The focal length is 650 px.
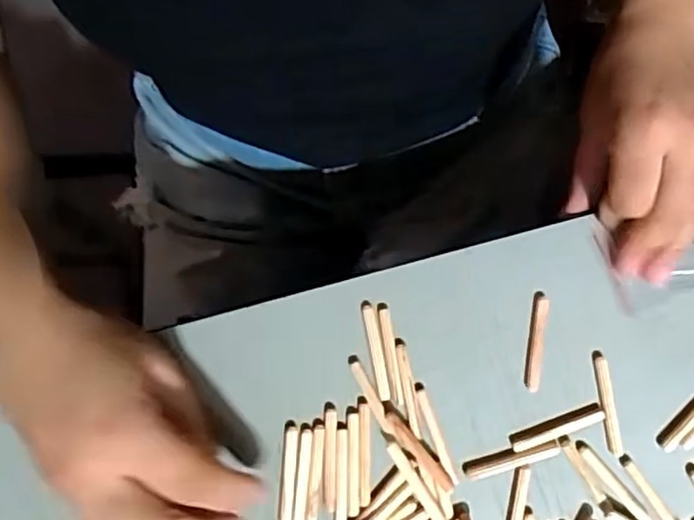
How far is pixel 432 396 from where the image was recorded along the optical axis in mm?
348

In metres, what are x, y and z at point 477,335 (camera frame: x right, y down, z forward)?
(0.072, 0.040, 0.348)

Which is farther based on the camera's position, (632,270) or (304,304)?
(304,304)

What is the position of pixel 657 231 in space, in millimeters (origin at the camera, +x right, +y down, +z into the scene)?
(155, -14, 304)

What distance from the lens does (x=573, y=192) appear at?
343mm

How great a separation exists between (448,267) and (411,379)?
62 millimetres

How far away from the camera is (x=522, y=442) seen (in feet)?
1.106

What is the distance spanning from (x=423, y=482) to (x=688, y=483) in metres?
0.135

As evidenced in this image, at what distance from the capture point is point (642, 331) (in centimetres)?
33.1

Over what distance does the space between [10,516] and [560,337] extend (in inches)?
11.84

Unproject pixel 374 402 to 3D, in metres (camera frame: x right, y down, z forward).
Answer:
(0.017, 0.073, 0.349)

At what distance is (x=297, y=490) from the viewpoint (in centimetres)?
35.4

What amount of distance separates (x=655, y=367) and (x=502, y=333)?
0.269ft

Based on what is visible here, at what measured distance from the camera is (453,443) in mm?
343

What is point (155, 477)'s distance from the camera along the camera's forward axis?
312 mm

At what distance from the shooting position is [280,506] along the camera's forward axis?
0.355 metres

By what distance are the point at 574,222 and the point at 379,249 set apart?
0.256m

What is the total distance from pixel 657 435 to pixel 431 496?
12.0 cm

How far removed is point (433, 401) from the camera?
347 mm
